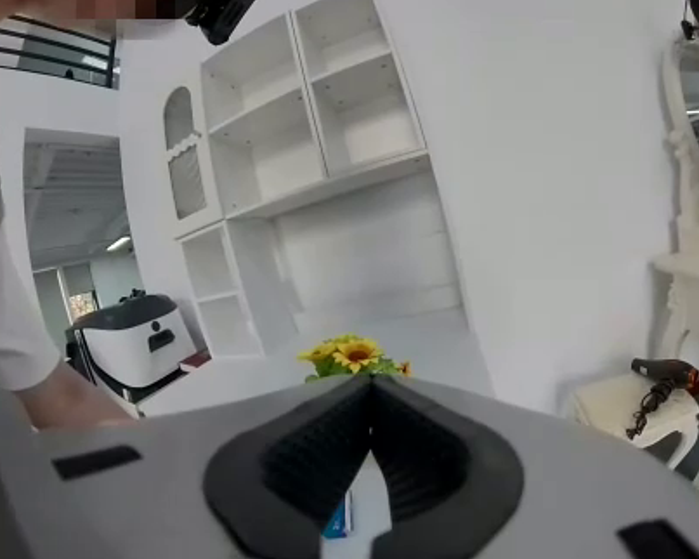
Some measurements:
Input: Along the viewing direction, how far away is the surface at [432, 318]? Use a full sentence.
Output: From the lens, the surface at [432, 318] is about 34.6 inches away.
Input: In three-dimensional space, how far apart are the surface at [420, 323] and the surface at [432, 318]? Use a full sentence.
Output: The 3D distance between the surface at [420, 323] and the surface at [432, 318] comes to 2.0 inches.
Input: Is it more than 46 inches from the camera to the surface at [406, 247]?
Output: No
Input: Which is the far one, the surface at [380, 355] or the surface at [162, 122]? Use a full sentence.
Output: Of the surface at [380, 355] and the surface at [162, 122], the camera is farther from the surface at [162, 122].
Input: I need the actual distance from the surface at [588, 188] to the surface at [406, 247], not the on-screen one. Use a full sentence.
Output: Measured in 3D, the distance from the surface at [588, 188] to the surface at [406, 247] is 26.7 inches.
